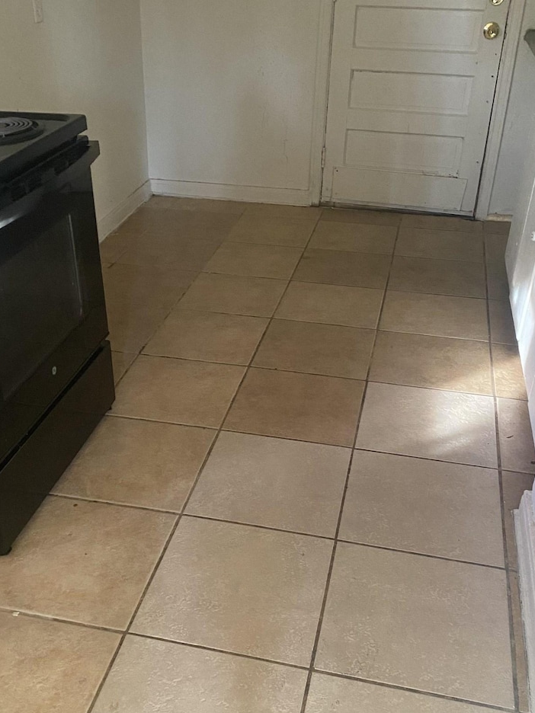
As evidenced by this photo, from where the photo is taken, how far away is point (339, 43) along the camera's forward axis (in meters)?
3.63

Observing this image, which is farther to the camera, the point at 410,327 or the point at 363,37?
the point at 363,37

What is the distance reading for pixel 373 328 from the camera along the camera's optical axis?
2790mm

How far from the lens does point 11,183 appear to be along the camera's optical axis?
1.54m

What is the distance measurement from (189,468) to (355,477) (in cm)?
46

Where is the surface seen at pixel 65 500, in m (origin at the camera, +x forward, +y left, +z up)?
(1.88, 0.53, -0.38)

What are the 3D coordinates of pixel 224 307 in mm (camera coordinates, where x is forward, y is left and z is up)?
(2941, 173, 193)

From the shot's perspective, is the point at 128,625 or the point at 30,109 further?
the point at 30,109

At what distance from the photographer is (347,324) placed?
2.82m

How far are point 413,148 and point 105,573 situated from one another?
9.34 ft

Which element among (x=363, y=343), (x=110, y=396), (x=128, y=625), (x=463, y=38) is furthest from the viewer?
(x=463, y=38)

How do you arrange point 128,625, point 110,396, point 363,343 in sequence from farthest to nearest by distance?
point 363,343 > point 110,396 > point 128,625

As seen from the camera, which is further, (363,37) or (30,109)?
(363,37)

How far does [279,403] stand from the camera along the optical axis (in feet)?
7.61

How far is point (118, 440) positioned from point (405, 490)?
0.83m

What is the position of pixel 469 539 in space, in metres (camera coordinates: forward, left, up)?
(1.78, -0.49, -0.45)

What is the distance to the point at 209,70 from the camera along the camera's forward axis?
381cm

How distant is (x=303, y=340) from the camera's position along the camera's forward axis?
270 centimetres

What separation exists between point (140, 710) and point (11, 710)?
0.25 metres

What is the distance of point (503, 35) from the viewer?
3449 mm

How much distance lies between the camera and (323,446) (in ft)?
6.93

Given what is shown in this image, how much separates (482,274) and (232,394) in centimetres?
145

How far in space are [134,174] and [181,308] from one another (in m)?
1.31
